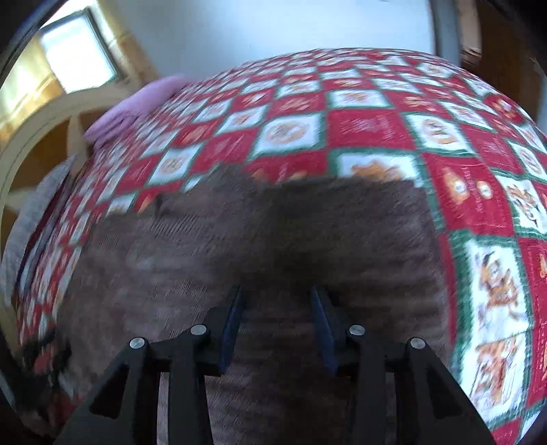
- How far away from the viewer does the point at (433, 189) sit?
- ~14.0cm
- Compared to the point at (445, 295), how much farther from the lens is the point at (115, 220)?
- ~14.9cm
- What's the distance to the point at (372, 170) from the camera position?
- ~16.7cm
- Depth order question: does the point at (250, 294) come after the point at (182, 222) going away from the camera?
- No
